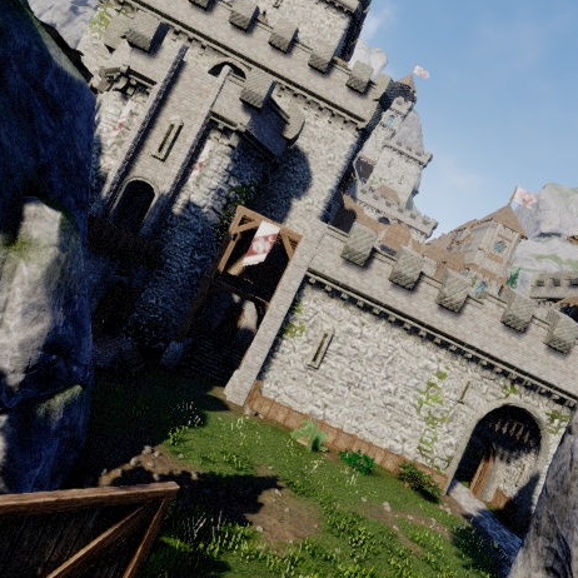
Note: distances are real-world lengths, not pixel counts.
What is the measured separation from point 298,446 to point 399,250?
38.5ft

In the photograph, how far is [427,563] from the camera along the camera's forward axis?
1379 cm

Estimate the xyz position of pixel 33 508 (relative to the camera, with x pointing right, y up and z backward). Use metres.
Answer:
(-2.73, -2.36, -4.53)

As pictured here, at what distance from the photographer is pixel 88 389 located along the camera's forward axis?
1103cm

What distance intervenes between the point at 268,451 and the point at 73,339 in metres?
10.1

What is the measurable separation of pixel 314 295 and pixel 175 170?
10.7 metres

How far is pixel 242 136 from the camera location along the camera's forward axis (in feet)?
79.3

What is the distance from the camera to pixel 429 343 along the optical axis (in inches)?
889

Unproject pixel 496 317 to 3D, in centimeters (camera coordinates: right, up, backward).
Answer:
(1197, -161, -2227)

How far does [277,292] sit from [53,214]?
13.1 metres

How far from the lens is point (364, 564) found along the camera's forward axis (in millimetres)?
12066

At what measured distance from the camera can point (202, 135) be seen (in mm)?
23825

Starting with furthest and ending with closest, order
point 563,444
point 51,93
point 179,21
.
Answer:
point 179,21 → point 51,93 → point 563,444

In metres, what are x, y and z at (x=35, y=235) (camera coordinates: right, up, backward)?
(-5.64, 1.20, -9.41)

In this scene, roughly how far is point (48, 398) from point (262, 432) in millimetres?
11366

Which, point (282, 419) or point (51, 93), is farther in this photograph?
point (282, 419)

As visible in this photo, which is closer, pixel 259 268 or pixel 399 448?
pixel 399 448

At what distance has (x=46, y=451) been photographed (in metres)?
9.15

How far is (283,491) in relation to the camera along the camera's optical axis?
1443 cm

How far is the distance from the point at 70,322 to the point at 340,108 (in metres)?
24.6

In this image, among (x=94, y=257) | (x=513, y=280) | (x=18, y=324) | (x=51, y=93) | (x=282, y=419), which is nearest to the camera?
(x=18, y=324)

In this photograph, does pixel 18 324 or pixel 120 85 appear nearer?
pixel 18 324

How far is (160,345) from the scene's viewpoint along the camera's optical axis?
82.1ft
